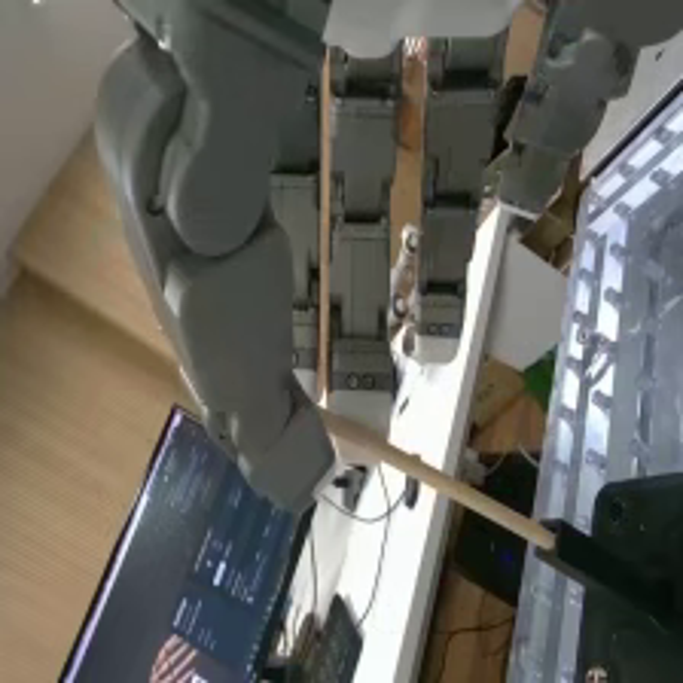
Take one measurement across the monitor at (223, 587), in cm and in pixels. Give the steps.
Actual size ≈ 33.1 cm
Edge pixels: (116, 543), (282, 612)
Size in the image = √((282 − 116)² + (612 − 543)²) = 180 px
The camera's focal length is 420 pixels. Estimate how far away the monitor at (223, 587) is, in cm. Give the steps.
Depth = focal length × actual size ÷ size in the image = 420 × 33.1 ÷ 180 = 77.2 cm
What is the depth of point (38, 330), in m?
2.46
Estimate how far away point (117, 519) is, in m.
2.35
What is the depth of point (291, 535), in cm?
80.2
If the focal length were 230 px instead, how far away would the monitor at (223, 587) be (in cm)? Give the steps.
Depth = focal length × actual size ÷ size in the image = 230 × 33.1 ÷ 180 = 42.3 cm
